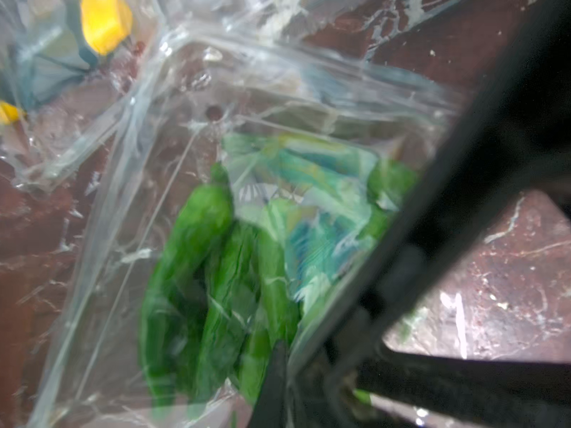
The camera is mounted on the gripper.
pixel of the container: (155, 122)
